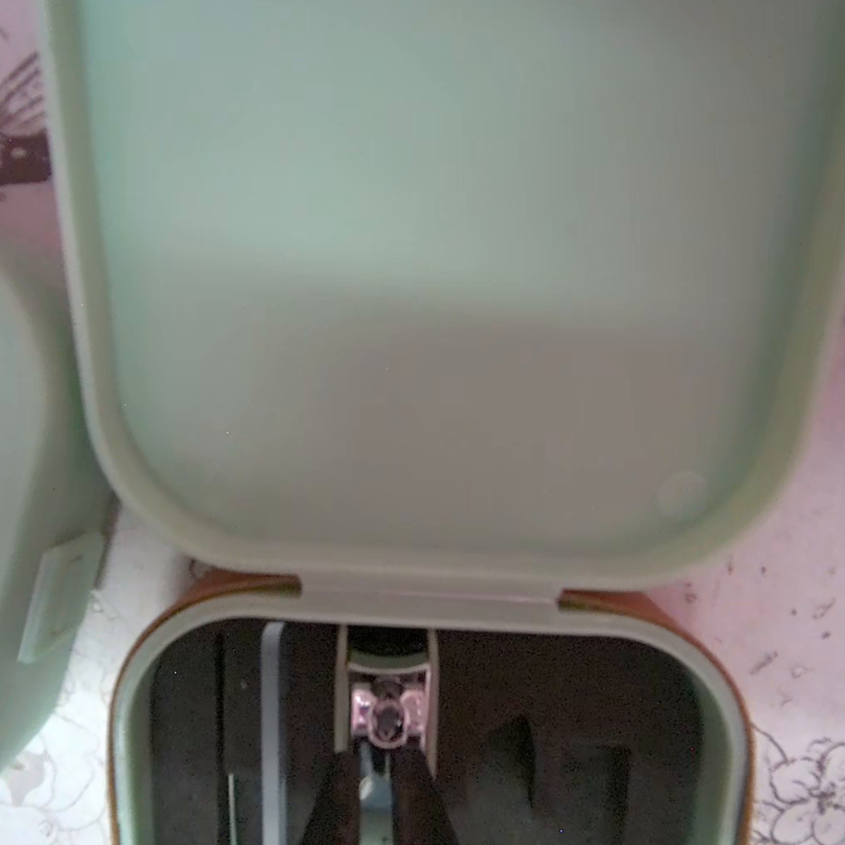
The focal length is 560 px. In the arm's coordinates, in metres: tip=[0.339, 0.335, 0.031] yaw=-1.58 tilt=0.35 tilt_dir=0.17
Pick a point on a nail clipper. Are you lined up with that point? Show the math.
Nail clipper: at (387, 708)
Where the gripper would land: (378, 771)
Gap right in the image ≈ 0.002 m
Gap up in the image ≈ 0.011 m
Image right, in the arm's axes = (cos(yaw), sin(yaw)) = (cos(-1.58), sin(-1.58)) = (-0.009, -1.000)
Image up, in the arm's axes = (-sin(yaw), cos(yaw)) = (1.000, -0.009)
Move = gap right × image right + gap up × image up = 0.002 × (-0.009, -1.000) + 0.011 × (1.000, -0.009) = (0.011, -0.002) m
New position = tip + move = (0.339, 0.335) + (0.011, -0.002) = (0.350, 0.333) m
Distance to move = √(0.011² + (-0.002)²) = 0.011 m
Lined up (within 0.02 m)? 0.011 < 0.02, so yes
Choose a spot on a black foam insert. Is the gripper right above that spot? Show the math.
Black foam insert: at (538, 799)
Where the gripper would land: (378, 771)
Gap right in the image ≈ 0.029 m
Gap up in the image ≈ -0.008 m
Image right, in the arm's axes = (cos(yaw), sin(yaw)) = (cos(-1.58), sin(-1.58)) = (-0.009, -1.000)
Image up, in the arm's axes = (-sin(yaw), cos(yaw)) = (1.000, -0.009)
Move = gap right × image right + gap up × image up = 0.029 × (-0.009, -1.000) + (-0.008) × (1.000, -0.009) = (-0.008, -0.029) m
New position = tip + move = (0.339, 0.335) + (-0.008, -0.029) = (0.331, 0.306) m
Distance to move = √((-0.008)² + (-0.029)²) = 0.030 m
Lined up (within 0.02 m)? 0.030 ≥ 0.02, so no
